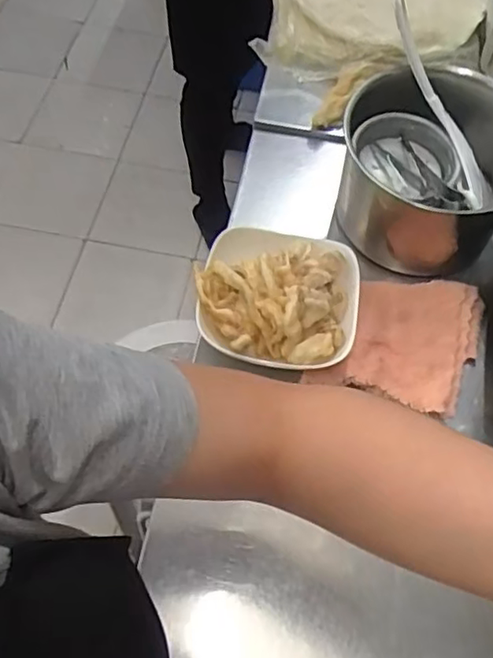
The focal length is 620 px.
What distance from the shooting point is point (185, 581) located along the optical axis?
1.654ft

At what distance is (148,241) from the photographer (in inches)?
65.39

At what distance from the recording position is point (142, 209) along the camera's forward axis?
1706mm

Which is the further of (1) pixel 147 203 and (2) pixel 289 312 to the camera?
(1) pixel 147 203

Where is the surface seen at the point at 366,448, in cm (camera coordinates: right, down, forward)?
(5.6, 5.6, 28.8)

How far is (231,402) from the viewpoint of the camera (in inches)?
11.82

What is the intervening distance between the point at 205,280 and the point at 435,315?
0.789 feet

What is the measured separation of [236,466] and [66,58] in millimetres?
2004

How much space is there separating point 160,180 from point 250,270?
1177 millimetres

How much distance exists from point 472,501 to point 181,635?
12.22 inches

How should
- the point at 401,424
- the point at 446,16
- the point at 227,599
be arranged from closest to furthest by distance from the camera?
the point at 401,424 → the point at 227,599 → the point at 446,16

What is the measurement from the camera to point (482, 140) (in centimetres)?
66.5

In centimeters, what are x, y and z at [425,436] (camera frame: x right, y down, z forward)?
(8.5, 5.1, 29.0)

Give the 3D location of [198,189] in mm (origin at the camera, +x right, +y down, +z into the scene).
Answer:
(-128, -370, 1637)

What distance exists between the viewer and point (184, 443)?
268 mm

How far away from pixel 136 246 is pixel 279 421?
56.16 inches

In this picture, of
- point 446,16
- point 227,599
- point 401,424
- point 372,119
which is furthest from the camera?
point 446,16

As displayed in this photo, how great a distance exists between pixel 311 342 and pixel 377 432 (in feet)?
0.873

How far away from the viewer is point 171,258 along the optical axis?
1649mm

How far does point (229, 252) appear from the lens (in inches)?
24.36

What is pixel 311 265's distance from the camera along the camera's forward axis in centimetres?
60.3

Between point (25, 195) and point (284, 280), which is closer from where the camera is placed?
point (284, 280)

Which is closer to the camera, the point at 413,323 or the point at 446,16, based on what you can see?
the point at 413,323
